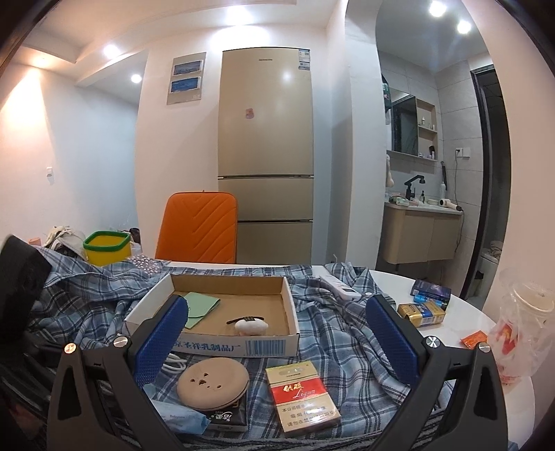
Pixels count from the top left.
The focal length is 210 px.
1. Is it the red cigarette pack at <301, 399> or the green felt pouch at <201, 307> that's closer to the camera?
For the red cigarette pack at <301, 399> versus the green felt pouch at <201, 307>, closer to the camera is the red cigarette pack.
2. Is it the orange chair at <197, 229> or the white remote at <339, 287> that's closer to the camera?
For the orange chair at <197, 229> versus the white remote at <339, 287>, closer to the camera is the white remote.
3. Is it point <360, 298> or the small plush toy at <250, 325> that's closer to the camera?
For point <360, 298> versus the small plush toy at <250, 325>, closer to the camera is the small plush toy at <250, 325>.
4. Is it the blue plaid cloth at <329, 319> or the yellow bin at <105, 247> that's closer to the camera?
For the blue plaid cloth at <329, 319> versus the yellow bin at <105, 247>, closer to the camera is the blue plaid cloth.
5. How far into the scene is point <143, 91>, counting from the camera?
Relative to the camera, point <143, 91> sits at a depth of 133.7 centimetres.
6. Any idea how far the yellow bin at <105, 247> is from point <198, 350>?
The straight-line distance between the yellow bin at <105, 247> and point <198, 350> is 37.5 centimetres.
